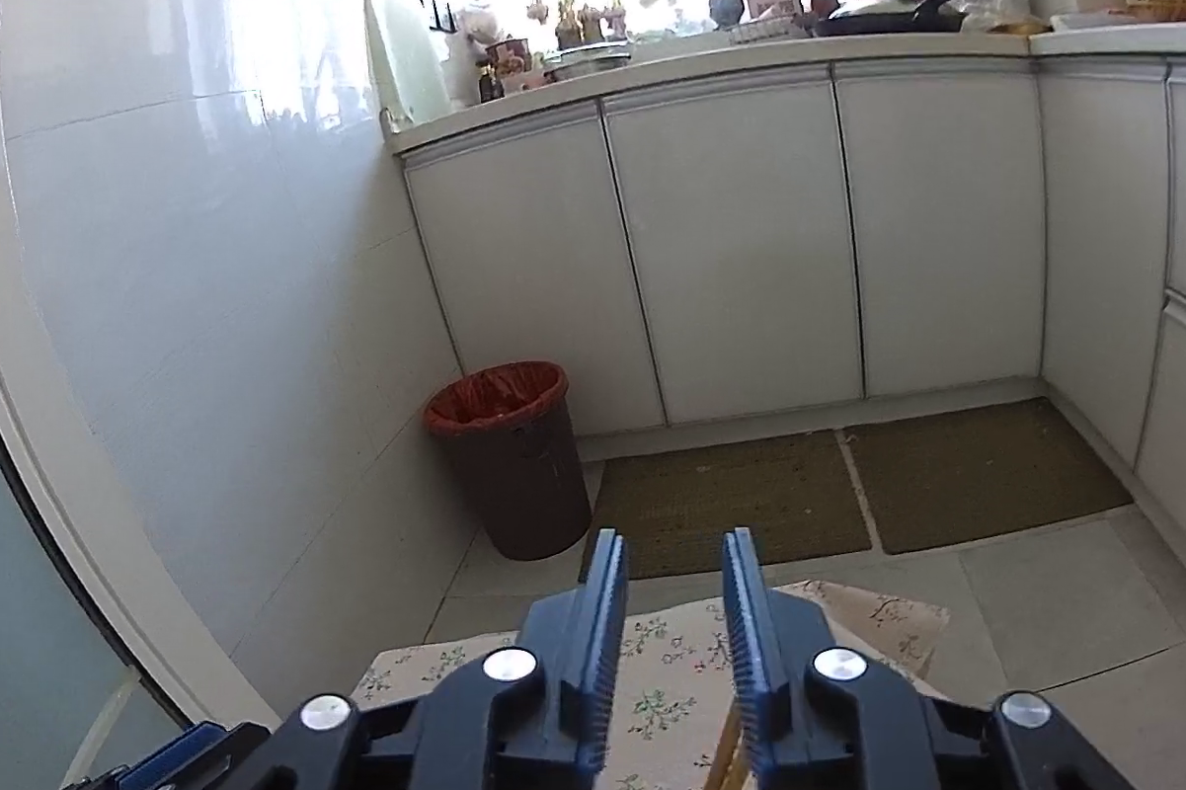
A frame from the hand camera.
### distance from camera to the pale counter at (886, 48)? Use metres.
0.859 m

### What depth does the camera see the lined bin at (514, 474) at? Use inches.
38.6 in

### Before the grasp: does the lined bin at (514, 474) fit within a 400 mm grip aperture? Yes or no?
yes

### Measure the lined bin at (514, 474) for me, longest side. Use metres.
0.371 m

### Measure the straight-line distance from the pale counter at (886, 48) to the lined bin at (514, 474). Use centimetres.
95.5 cm

